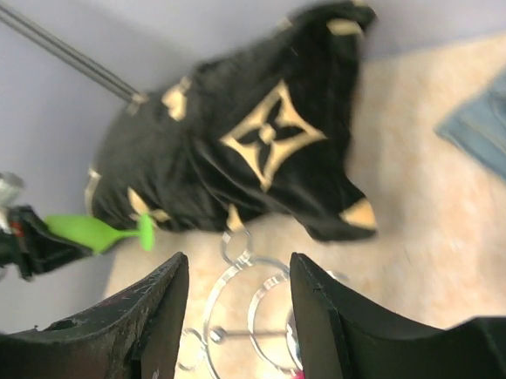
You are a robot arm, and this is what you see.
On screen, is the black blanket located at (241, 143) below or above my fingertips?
above
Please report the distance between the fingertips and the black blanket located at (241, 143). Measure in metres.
roughly 0.385m
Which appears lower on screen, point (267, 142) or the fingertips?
the fingertips
